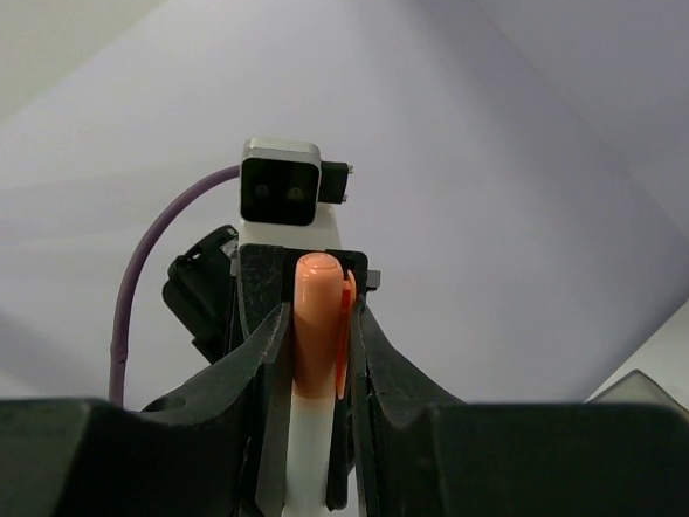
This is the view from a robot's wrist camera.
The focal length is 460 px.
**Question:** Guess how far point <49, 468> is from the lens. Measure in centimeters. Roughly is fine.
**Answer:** 3 cm

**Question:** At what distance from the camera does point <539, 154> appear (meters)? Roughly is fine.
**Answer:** 0.77 m

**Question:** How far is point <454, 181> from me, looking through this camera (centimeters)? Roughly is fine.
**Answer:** 75 cm

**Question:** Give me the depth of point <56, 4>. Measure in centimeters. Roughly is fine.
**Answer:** 70 cm

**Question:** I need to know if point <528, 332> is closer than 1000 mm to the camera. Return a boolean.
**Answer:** true

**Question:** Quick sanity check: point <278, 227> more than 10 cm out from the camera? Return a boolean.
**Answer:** true

